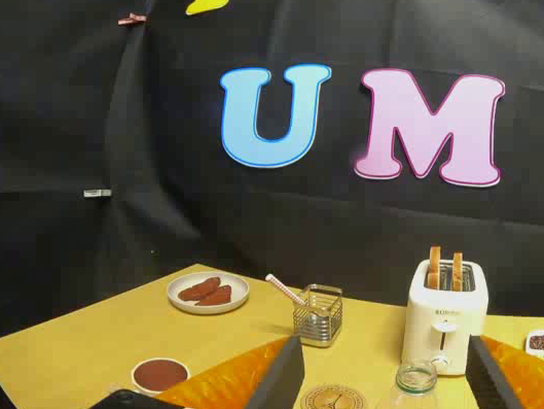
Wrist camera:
white toaster position in the image:
(445, 326)
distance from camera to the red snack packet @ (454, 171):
No red snack packet visible.
pixel of the round coaster:
(332, 403)
closer: the point at (222, 69) or the point at (461, 97):
The point at (461, 97).
the point at (326, 258) to the point at (427, 304) straight line:
44.3cm.
